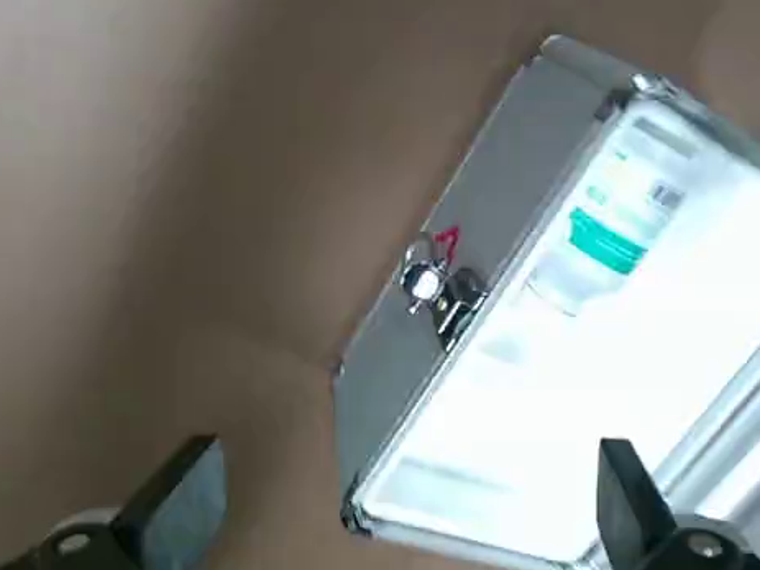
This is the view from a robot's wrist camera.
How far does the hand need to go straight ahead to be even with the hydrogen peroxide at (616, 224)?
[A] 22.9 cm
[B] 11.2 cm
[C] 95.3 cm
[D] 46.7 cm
[B] 11.2 cm
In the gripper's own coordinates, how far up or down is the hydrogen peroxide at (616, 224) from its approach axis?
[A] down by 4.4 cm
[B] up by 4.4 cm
[B] up by 4.4 cm
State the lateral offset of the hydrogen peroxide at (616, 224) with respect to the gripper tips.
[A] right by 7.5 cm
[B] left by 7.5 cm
[A] right by 7.5 cm
